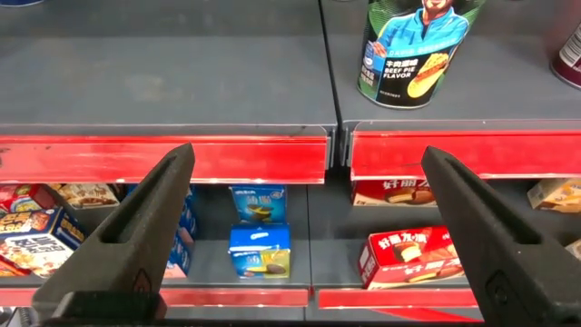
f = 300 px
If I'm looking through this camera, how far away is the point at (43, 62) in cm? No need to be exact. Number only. 29
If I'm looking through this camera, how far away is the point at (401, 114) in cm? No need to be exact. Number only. 24
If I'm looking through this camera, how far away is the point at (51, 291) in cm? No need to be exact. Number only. 6
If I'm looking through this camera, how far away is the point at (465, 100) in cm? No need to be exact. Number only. 25
